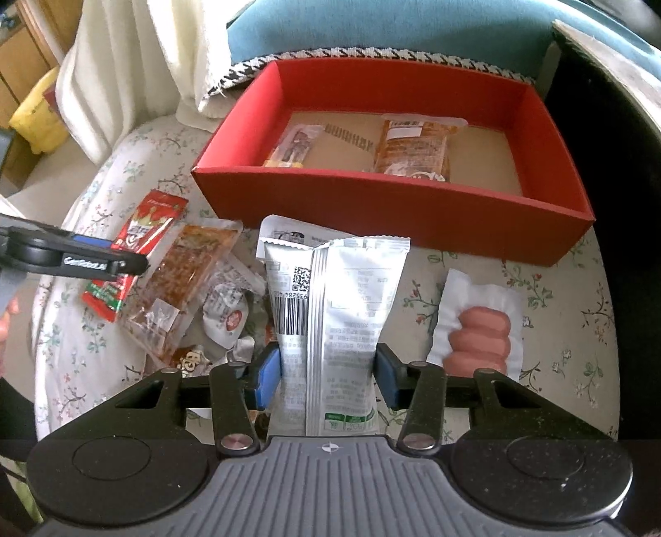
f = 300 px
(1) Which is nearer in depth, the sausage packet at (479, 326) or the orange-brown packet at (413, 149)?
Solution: sausage packet
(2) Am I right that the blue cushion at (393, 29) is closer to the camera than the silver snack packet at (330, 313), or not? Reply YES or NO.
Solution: NO
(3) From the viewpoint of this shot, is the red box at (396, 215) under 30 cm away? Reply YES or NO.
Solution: YES
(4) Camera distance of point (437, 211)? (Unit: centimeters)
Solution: 18.8
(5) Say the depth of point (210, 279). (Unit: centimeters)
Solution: 20.6
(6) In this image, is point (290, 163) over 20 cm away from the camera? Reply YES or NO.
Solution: YES
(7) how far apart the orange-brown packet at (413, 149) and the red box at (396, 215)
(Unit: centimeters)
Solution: 9.0
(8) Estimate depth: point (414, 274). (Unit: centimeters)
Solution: 22.9
